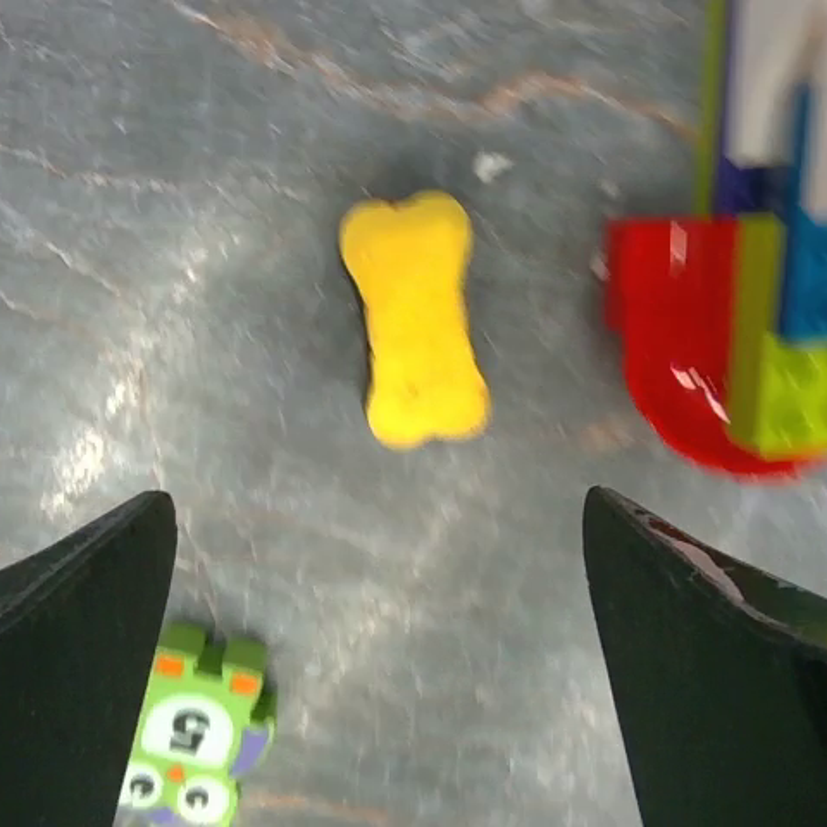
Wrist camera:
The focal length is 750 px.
**Question:** Is the target, the green numbered block seen at 192,741, left or right of where the fingers are?
**Answer:** My answer: left.

**Question:** What's the depth to the green numbered block seen at 192,741?
**Answer:** It's about 245 millimetres away.

